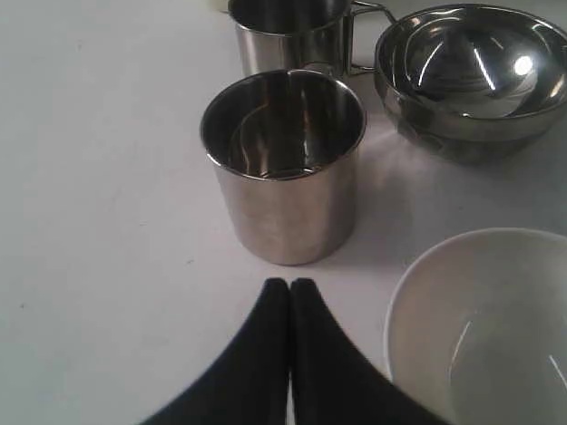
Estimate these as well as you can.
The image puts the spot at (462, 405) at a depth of 7.7in.
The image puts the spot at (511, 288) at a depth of 8.1in.
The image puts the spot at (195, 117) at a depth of 13.5in.
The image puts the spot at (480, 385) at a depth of 7.9in.
